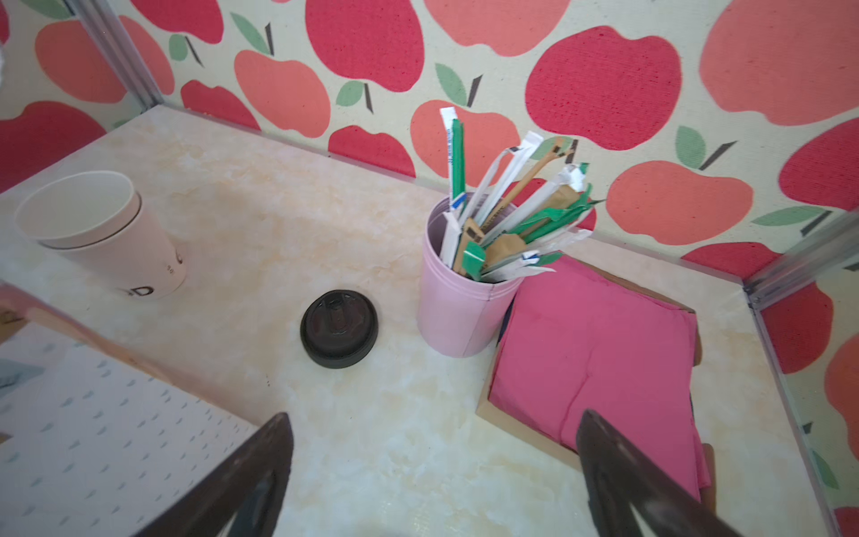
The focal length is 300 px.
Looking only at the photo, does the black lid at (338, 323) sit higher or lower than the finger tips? higher
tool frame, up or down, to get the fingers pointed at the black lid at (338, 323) down
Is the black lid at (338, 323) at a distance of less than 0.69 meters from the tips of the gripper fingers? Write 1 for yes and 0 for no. 1
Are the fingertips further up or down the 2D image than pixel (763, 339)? down
